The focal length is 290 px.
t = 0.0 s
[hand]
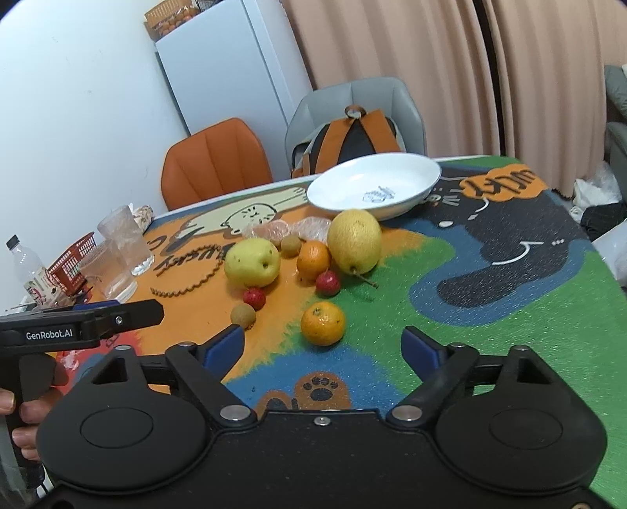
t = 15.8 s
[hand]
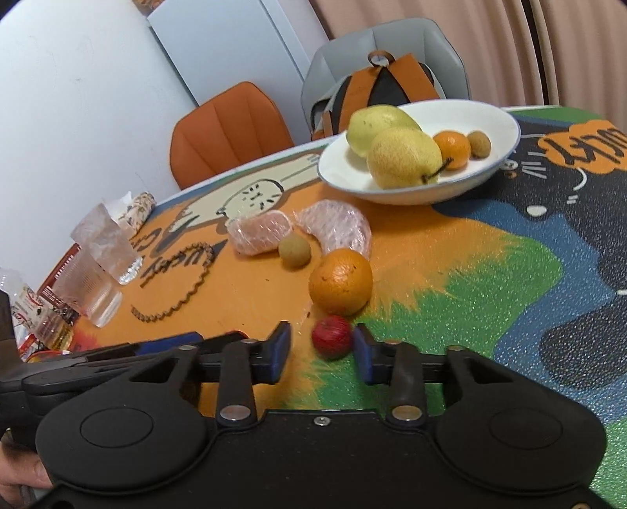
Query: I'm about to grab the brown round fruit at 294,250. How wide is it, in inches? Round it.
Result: 1 inch
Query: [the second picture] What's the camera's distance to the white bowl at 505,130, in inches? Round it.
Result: 8 inches
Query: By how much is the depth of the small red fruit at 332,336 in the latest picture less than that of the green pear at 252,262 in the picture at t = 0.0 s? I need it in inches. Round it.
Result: 6 inches
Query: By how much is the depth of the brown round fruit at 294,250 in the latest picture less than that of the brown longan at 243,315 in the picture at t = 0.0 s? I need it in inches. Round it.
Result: 2 inches
